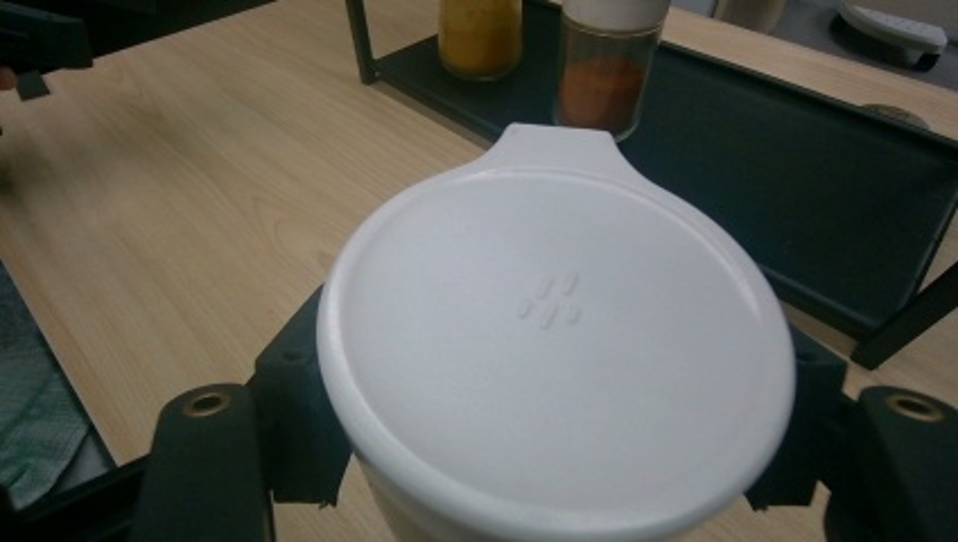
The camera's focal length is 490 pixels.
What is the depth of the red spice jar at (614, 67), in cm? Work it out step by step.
Physical size ≈ 5.4 cm
Edges: (560, 63), (646, 70)
Size in the image = √((646 − 560)² + (70 − 63)²) = 86 px
Distance from the camera = focal length × physical size ÷ size in the image = 490 × 5.4 ÷ 86 = 30.8 cm
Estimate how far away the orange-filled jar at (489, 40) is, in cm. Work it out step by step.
Physical size ≈ 7.2 cm
Edges: (439, 40), (520, 40)
Size in the image = 520 − 439 = 81 px
Distance from the camera = focal length × physical size ÷ size in the image = 490 × 7.2 ÷ 81 = 43.6 cm
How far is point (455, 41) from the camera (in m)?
0.42
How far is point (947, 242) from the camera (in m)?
0.32
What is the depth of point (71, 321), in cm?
30.3
